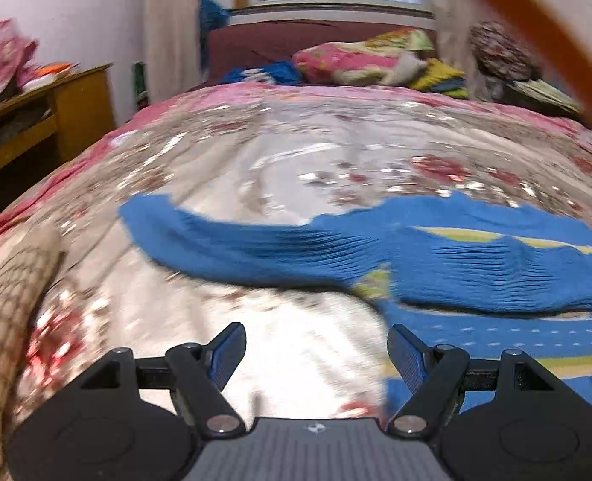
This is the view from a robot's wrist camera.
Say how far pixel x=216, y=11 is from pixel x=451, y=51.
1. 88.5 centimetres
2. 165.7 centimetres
2.

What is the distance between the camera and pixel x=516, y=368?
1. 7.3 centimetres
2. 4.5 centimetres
1.

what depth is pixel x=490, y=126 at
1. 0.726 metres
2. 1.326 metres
1.

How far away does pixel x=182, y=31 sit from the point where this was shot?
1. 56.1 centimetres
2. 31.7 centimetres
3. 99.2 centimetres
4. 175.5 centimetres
4.

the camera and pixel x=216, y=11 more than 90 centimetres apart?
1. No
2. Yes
2.

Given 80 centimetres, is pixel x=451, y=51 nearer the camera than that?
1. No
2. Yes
1.

